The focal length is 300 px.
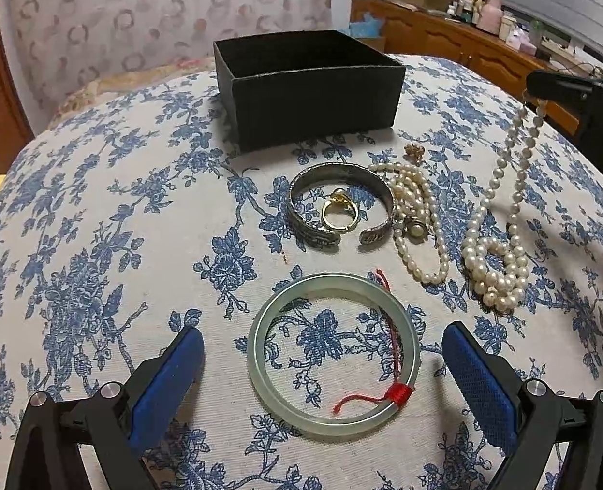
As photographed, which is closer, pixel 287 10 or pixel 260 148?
pixel 260 148

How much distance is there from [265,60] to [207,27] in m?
1.87

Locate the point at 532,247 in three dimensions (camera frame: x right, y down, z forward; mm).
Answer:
(152, 2, 154)

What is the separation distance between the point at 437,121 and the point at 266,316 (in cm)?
23.6

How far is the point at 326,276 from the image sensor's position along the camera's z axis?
0.449 ft

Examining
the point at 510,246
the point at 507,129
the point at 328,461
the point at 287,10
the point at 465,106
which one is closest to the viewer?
the point at 328,461

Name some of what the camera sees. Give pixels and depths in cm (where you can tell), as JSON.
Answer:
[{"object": "large pearl necklace", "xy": [518, 186]}, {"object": "silver cuff", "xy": [338, 204], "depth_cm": 16.8}, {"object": "black jewelry box", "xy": [307, 82], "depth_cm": 17.2}, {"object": "small gold earring", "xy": [413, 151], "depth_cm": 19.7}, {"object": "smaller pearl strand", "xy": [417, 223]}, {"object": "pale green bangle", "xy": [333, 349]}]

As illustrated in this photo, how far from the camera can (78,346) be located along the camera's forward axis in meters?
0.11

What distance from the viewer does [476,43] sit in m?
1.02

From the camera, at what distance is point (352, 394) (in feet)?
0.35

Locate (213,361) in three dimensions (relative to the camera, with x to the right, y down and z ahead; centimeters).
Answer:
(-3.8, 4.9, 11.6)

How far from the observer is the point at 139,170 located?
0.19 metres

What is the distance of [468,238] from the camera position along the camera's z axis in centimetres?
15.1

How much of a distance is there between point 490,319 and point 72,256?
242 mm

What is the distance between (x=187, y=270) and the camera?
0.470 feet

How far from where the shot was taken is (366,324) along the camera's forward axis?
0.13 meters

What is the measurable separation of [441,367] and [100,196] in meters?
0.23

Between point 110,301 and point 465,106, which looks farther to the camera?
point 465,106
